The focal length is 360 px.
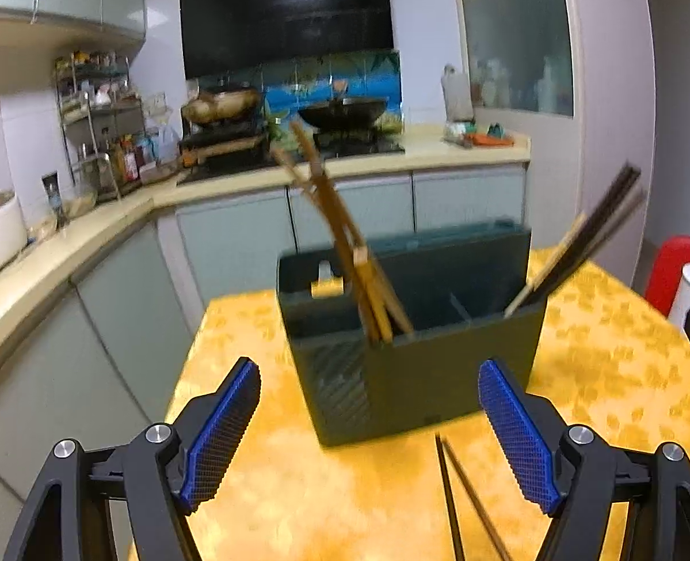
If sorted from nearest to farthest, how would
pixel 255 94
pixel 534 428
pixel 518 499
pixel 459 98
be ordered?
pixel 534 428 → pixel 518 499 → pixel 255 94 → pixel 459 98

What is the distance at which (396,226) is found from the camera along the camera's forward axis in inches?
41.59

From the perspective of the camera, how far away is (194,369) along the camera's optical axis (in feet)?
1.361

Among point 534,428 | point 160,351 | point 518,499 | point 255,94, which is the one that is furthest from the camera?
point 255,94

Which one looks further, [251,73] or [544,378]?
[251,73]

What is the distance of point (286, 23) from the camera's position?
1.090 m

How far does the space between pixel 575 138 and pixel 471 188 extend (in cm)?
36.8

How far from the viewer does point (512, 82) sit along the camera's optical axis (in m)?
0.968

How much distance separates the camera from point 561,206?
0.838m

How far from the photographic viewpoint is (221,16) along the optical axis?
41.18 inches

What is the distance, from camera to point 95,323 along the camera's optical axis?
66.2 cm

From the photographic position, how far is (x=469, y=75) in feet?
4.232

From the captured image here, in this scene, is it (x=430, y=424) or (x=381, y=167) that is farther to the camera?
(x=381, y=167)

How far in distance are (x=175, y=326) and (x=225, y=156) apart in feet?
1.969

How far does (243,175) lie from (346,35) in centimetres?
71.8

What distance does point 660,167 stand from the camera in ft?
4.744

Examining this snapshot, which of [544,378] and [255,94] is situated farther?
[255,94]

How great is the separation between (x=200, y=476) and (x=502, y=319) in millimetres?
240

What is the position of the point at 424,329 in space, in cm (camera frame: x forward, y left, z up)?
(30.1, -6.9, -4.3)

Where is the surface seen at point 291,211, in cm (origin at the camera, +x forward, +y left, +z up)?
(102.0, 15.8, 20.2)

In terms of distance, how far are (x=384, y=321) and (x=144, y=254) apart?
94.4cm

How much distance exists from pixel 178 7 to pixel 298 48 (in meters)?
0.649

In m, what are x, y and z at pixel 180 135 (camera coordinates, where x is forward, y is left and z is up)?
(1.346, 0.727, 0.628)
